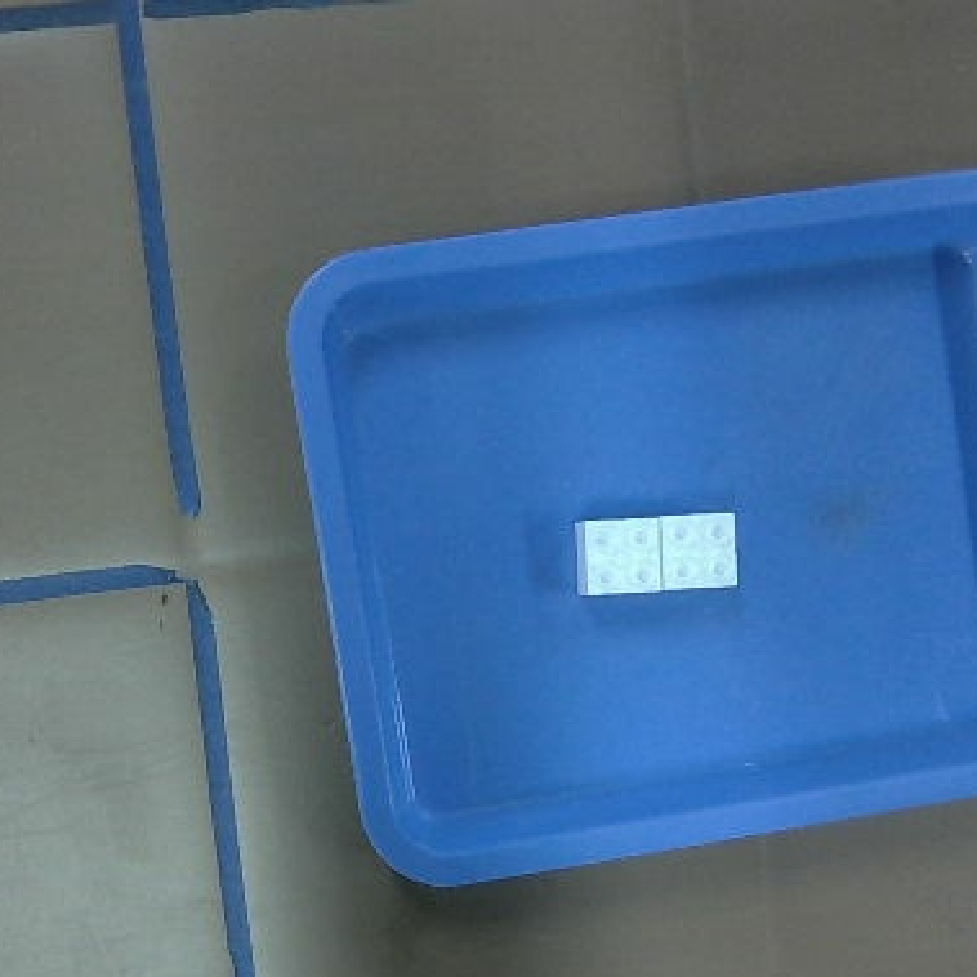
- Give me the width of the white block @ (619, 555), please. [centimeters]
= 4
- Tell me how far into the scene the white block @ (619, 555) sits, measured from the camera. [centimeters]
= 51
